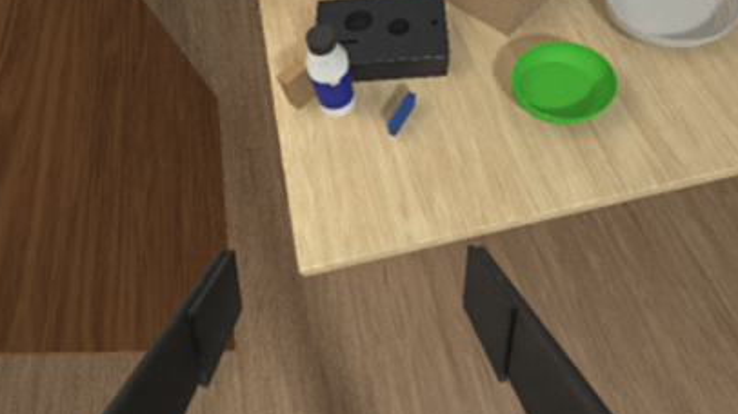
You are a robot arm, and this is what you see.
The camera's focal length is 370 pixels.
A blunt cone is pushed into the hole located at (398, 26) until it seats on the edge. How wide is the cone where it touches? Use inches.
1.1 inches
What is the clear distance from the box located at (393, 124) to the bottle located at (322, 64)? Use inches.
2.3 inches
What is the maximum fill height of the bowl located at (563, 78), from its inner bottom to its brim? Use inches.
0.8 inches
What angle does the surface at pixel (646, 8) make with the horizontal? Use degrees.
0°
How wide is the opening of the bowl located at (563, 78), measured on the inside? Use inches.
4.2 inches
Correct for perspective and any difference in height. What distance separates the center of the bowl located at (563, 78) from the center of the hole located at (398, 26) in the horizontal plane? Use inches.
7.9 inches
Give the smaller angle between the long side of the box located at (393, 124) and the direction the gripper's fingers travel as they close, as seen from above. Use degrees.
57°
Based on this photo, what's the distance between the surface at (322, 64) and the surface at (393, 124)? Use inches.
4.1 inches
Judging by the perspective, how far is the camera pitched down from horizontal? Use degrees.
69°
